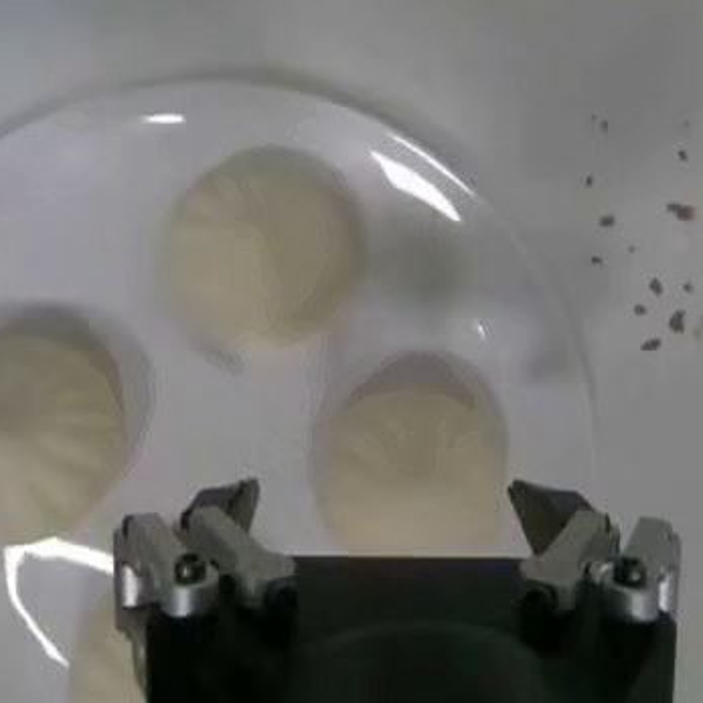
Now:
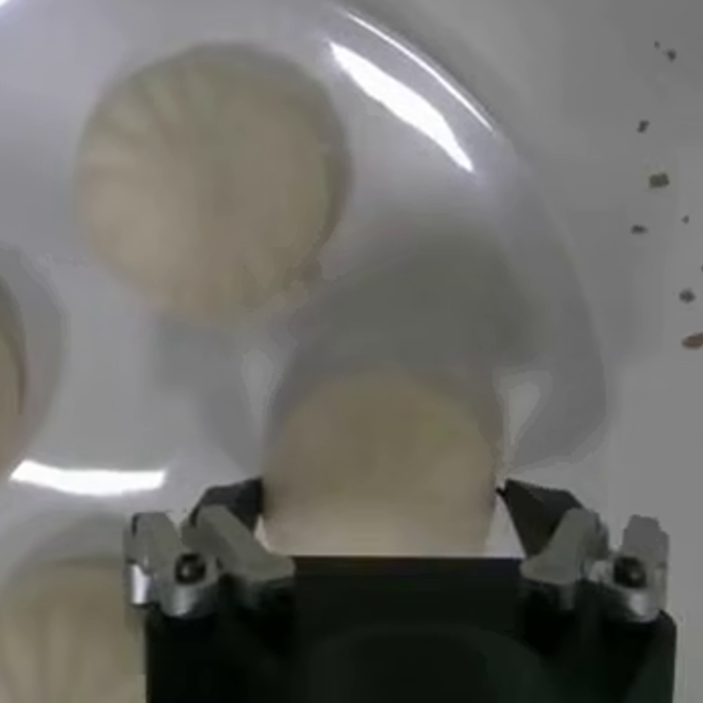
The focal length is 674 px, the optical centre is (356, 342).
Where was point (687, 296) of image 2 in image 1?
[640, 310]
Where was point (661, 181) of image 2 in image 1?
[609, 221]
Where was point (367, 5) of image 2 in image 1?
[367, 108]
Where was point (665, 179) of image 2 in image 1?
[612, 219]
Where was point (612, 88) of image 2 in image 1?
[562, 153]
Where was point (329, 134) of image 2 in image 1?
[347, 207]
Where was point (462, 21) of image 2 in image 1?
[441, 113]
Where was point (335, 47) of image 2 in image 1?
[347, 143]
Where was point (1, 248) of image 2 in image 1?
[100, 313]
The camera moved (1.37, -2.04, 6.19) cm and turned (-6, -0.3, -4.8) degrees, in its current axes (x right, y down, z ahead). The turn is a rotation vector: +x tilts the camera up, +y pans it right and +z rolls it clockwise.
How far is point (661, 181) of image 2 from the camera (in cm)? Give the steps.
Same point in image 1: (609, 221)
Lens distortion: small
Corrected for the turn = (609, 221) rotated by (6, 0.3, 4.8) degrees = (631, 169)
Disparity in x = 631 - 661 = -30 px
Pixels from centre = 631 - 356 = 275 px
Depth = (focal length * move right - pixels from centre * move ahead) / disparity = (674 * 1.37 - 275 * 6.19) / (-30) = (923.38 - 1702.25) / (-30) = -778.87 / (-30) = 26.0 cm
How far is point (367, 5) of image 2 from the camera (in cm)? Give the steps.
Same point in image 1: (367, 108)
Lens distortion: small
Corrected for the turn = (367, 108) rotated by (6, 0.3, 4.8) degrees = (395, 28)
Disparity in x = 395 - 367 = 28 px
Pixels from centre = 395 - 356 = 39 px
Depth = (focal length * move right - pixels from centre * move ahead) / disparity = (674 * 1.37 - 39 * 6.19) / 28 = (923.38 - 241.41) / 28 = 681.97 / 28 = 24.4 cm
